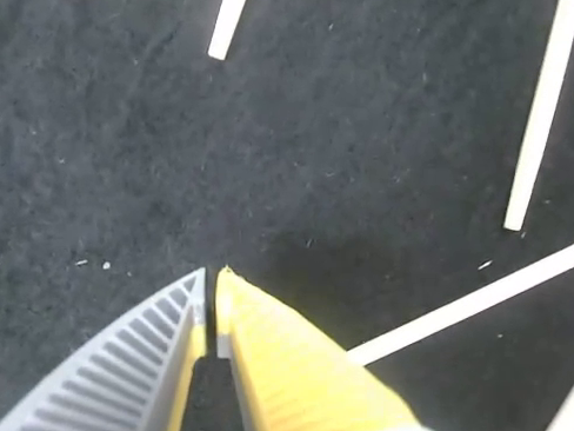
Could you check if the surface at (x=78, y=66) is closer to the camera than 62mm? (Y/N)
N
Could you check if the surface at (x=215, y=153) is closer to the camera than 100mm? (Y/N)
N
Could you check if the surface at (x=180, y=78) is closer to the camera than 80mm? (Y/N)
N
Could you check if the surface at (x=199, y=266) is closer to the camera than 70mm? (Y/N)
N
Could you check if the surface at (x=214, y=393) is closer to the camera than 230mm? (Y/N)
Y
